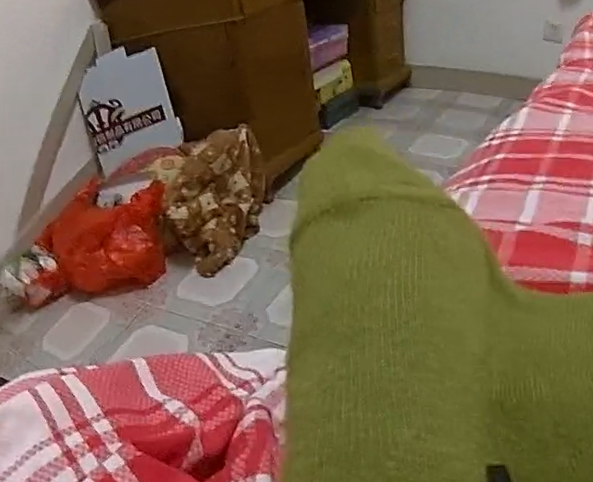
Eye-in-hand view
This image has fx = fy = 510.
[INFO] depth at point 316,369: 4 in.
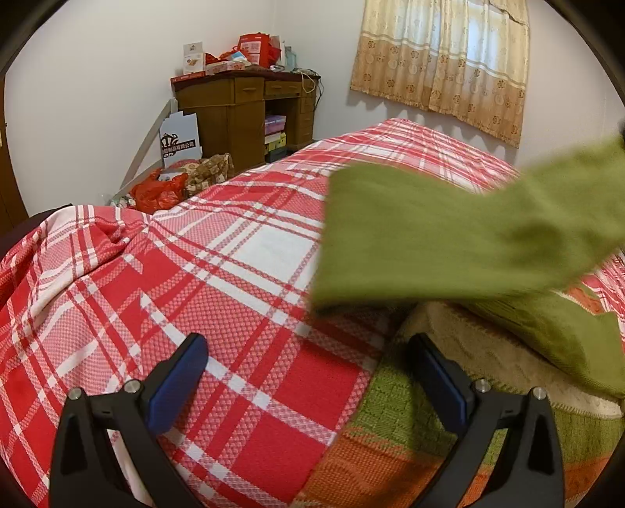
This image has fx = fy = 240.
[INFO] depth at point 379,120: 67 in.
